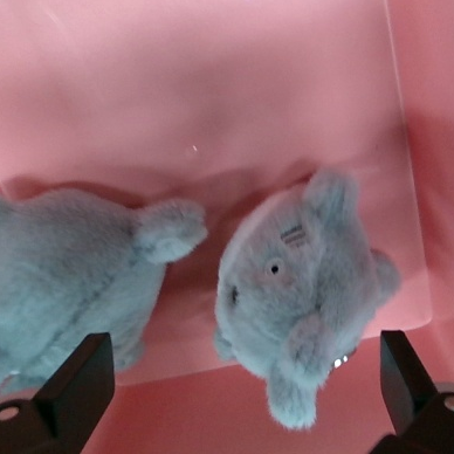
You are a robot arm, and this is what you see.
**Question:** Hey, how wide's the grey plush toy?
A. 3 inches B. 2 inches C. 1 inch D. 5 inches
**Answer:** A

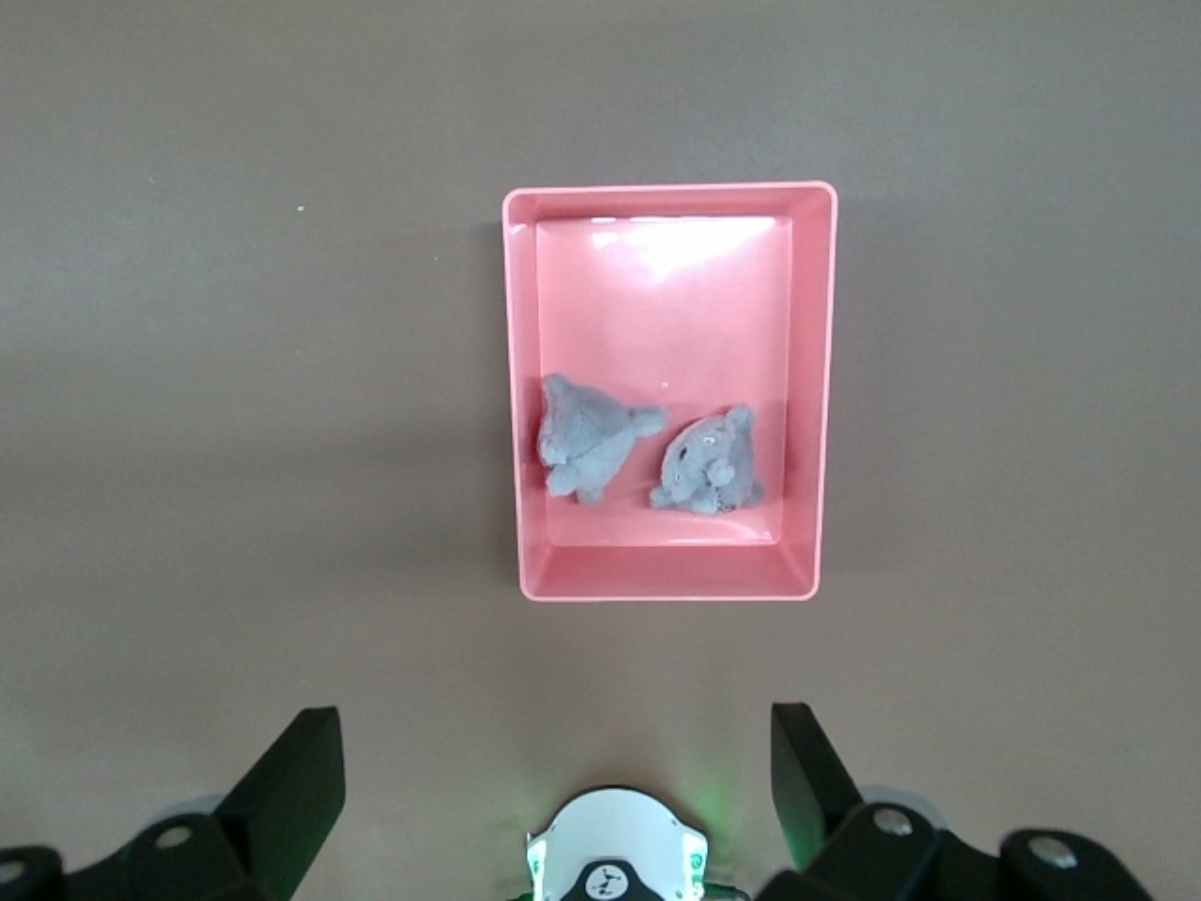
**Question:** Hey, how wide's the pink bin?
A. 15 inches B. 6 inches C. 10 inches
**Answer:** C

